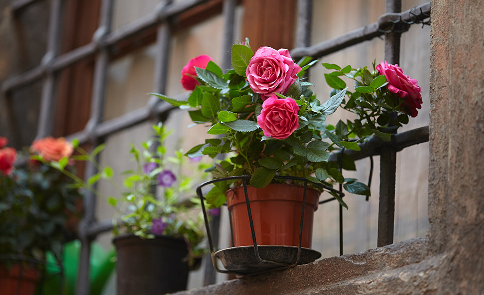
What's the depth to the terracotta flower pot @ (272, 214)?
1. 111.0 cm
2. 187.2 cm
1
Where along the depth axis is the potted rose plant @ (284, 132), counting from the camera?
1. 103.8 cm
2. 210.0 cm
1
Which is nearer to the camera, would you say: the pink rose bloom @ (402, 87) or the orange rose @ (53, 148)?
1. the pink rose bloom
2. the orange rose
1
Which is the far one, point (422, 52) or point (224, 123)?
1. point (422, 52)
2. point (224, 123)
1
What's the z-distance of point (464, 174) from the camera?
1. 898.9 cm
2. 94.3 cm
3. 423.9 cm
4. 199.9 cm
2
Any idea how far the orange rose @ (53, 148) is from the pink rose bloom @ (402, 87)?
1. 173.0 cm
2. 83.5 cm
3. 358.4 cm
2
